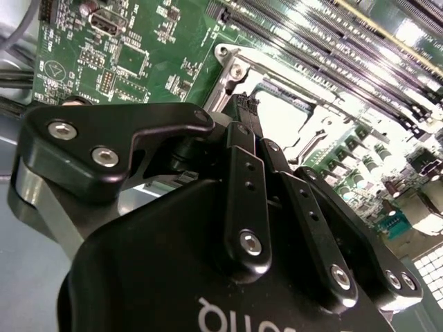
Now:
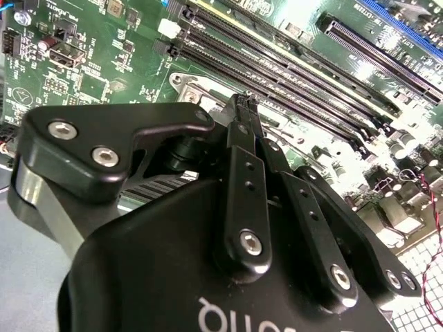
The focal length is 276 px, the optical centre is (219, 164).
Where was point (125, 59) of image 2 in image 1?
[169, 29]
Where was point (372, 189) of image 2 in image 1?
[418, 172]
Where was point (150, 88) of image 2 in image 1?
[192, 62]
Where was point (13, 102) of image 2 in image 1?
[45, 77]
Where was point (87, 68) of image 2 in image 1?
[127, 39]
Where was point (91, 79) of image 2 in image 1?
[130, 51]
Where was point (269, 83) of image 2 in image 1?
[321, 55]
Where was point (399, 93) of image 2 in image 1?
out of view
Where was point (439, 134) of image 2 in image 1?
out of view
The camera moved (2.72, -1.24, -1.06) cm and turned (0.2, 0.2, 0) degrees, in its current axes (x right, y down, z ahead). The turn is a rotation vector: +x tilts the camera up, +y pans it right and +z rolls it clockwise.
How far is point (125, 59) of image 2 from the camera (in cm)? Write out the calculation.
Same point in image 1: (169, 29)
Lens distortion: small
With the camera's turn undone = (169, 29) rotated by (-0.2, -0.2, 0) degrees = (168, 30)
Parallax in x = 168 - 125 = 43 px
Pixels from centre = 168 - 219 = -51 px
Depth = (focal length × move right - pixels from centre × move ahead) / parallax = (276 × 2.72 - (-51) × (-1.06)) / 43 = (750.72 - 54.06) / 43 = 696.66 / 43 = 16.2 cm
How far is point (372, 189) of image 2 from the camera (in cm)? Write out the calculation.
Same point in image 1: (418, 172)
Lens distortion: small
With the camera's turn undone = (418, 172) rotated by (-0.2, -0.2, 0) degrees = (417, 173)
Parallax in x = 417 - 372 = 45 px
Pixels from centre = 417 - 219 = 198 px
Depth = (focal length × move right - pixels from centre × move ahead) / parallax = (276 × 2.72 - 198 × (-1.06)) / 45 = (750.72 - (-209.88)) / 45 = 960.6 / 45 = 21.3 cm
